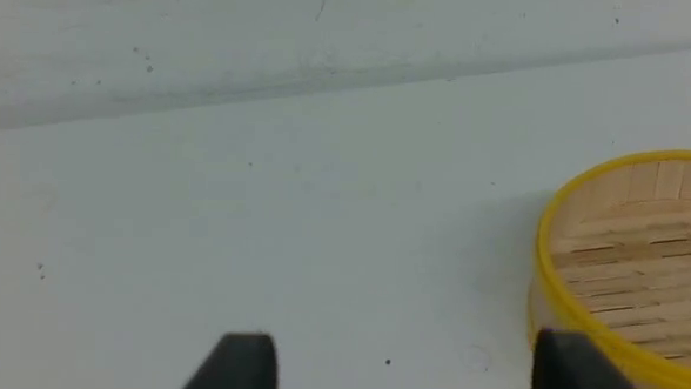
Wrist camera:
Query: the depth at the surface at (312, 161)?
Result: About 83.6 cm.
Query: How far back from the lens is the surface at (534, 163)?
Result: About 82.9 cm.
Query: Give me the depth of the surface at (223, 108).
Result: About 90.6 cm.
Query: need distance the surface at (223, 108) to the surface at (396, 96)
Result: About 14.9 cm.
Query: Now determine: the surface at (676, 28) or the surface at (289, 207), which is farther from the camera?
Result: The surface at (676, 28).
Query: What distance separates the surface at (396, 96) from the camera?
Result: About 91.8 cm.
